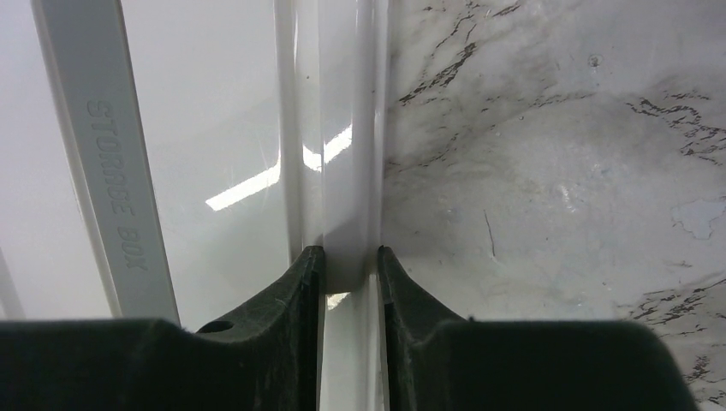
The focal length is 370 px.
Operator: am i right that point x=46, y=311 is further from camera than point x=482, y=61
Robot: yes
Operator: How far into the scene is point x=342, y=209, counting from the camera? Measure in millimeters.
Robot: The camera depth at point x=342, y=209 is 144mm.
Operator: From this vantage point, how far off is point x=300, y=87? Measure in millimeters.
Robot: Point x=300, y=87 is at a depth of 136mm.
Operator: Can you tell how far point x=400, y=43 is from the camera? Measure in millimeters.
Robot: Point x=400, y=43 sits 126mm from the camera.
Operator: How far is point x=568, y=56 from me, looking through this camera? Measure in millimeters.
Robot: Point x=568, y=56 is at a depth of 117mm.
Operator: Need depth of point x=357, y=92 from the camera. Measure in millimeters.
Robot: From the viewpoint of this photo, point x=357, y=92 is 130mm away.
